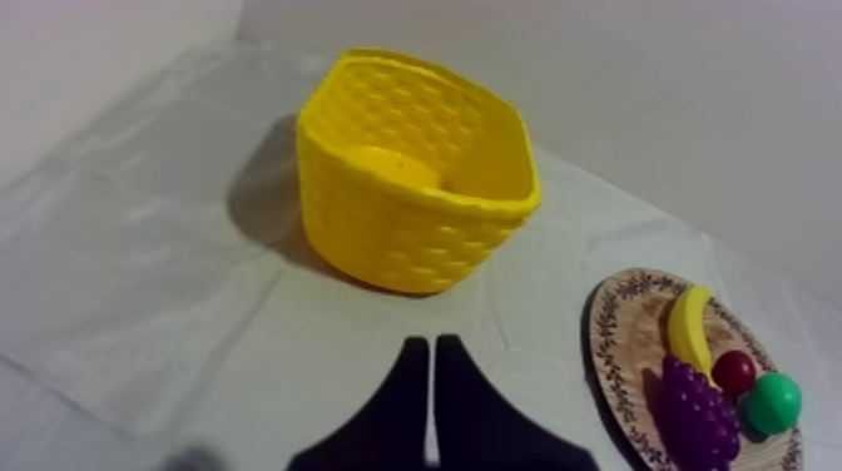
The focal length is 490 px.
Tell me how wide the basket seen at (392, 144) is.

17.1 centimeters or so.

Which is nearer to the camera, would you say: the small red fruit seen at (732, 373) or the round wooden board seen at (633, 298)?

The small red fruit is closer to the camera.

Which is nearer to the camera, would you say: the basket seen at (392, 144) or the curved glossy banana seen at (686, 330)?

Looks like the curved glossy banana.

